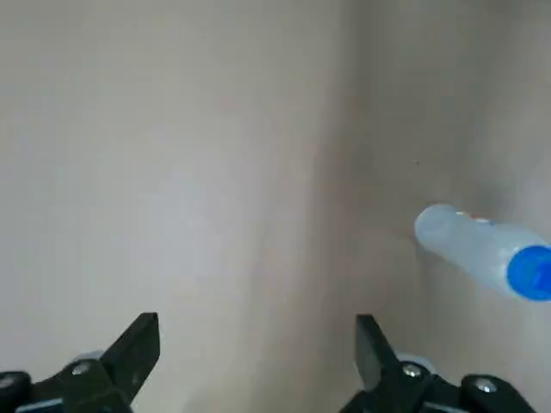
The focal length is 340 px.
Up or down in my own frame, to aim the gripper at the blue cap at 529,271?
Down.
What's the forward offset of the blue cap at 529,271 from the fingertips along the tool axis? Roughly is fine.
199 mm.
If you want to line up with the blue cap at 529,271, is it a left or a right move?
Right.
